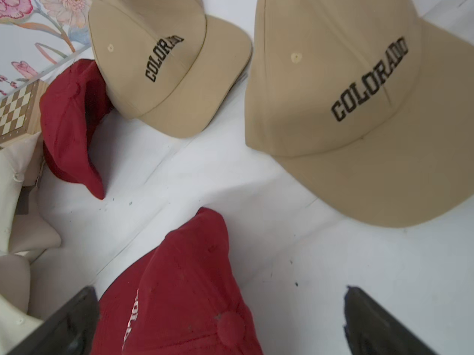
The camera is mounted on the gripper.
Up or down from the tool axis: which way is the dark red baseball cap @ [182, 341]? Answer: Down.
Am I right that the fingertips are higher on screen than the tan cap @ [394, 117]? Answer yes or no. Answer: No.
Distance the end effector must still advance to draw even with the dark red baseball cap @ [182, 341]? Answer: 2.7 centimetres.
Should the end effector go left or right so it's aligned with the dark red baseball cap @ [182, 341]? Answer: Left.
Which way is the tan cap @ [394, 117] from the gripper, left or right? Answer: Right.
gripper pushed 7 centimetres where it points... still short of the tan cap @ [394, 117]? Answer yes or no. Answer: Yes.
